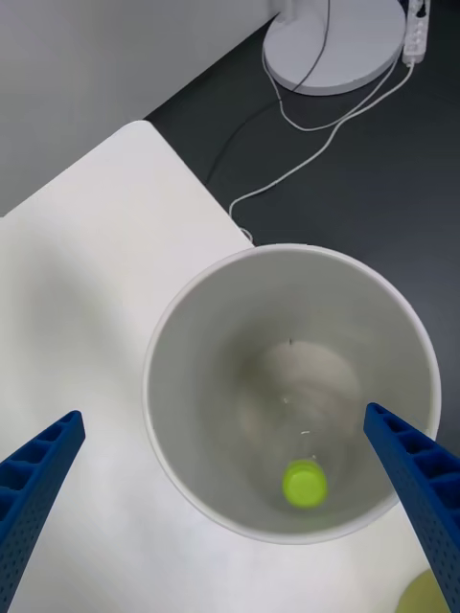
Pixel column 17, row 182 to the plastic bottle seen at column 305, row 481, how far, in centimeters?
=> 168.0
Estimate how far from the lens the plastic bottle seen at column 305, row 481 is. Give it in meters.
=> 0.276
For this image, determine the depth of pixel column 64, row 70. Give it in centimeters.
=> 131.4
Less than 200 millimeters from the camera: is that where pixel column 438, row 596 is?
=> No
